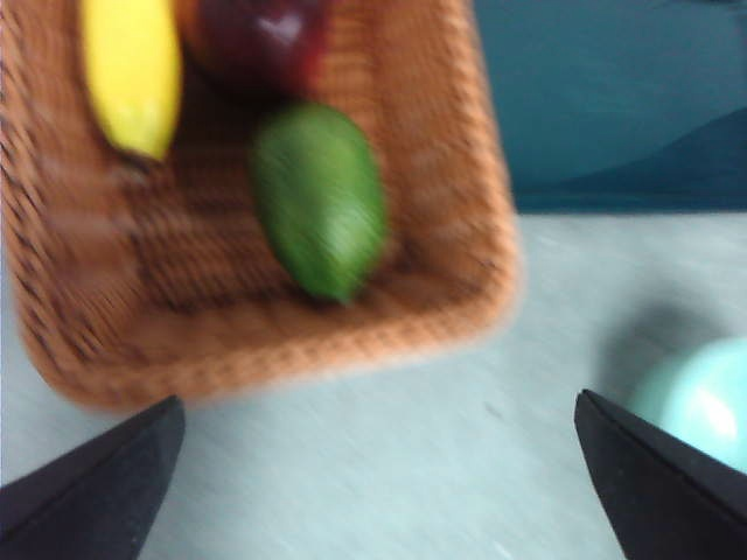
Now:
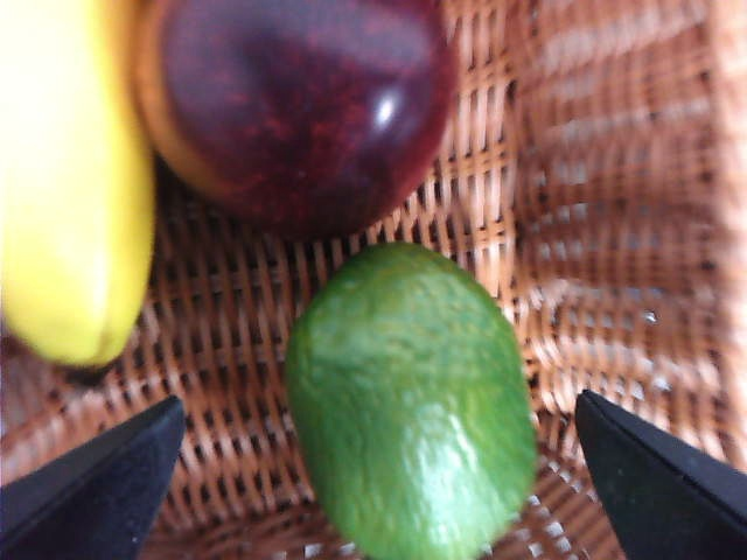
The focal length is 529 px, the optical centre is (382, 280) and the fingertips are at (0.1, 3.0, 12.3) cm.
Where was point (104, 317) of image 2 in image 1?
[153, 122]
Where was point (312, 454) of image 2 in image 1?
[264, 201]
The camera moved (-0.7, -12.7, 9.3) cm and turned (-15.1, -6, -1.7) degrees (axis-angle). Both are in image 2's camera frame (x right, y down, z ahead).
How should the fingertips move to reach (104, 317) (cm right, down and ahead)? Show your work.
In image 1: (153, 122)
Lens distortion: small
With the camera's turn undone = (153, 122) rotated by (15.1, 6, 1.7) degrees = (200, -43)
Parallax in y = -43 - 317 = -360 px
Pixels from centre = -43 - 280 = -323 px
Depth = (focal length * move down - pixels from centre * move ahead) / parallax = (529 * (-12.7) - (-323) * 9.3) / (-360) = (-6718.3 - (-3003.9)) / (-360) = -3714.4 / (-360) = 10.3 cm
Right of the camera = (x - centre x) * depth / focal length = (104 - 382) * 10.3 / 529 = -5.4 cm
Down from the camera = (y - centre y) * depth / focal length = (317 - 280) * 10.3 / 529 = 0.7 cm
Offset = (right, down, depth) - fingertips = (-5.4, 0.7, 10.3) - (0.1, 3.0, 12.3) = (-5.5, -2.3, -2.0) cm
Between the fingers? no
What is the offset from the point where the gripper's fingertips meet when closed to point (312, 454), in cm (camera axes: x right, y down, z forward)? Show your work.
In image 1: (264, 201)
Lens distortion: small
With the camera's turn undone = (264, 201) rotated by (15.1, 6, 1.7) degrees = (319, 49)
Parallax in y = 49 - 454 = -405 px
Pixels from centre = 49 - 280 = -231 px
Depth = (focal length * move down - pixels from centre * move ahead) / parallax = (529 * (-12.7) - (-231) * 9.3) / (-405) = (-6718.3 - (-2148.3)) / (-405) = -4570 / (-405) = 11.3 cm
Right of the camera = (x - centre x) * depth / focal length = (312 - 382) * 11.3 / 529 = -1.5 cm
Down from the camera = (y - centre y) * depth / focal length = (454 - 280) * 11.3 / 529 = 3.7 cm
Offset = (right, down, depth) - fingertips = (-1.5, 3.7, 11.3) - (0.1, 3.0, 12.3) = (-1.6, 0.7, -1.0) cm
Between the fingers? yes
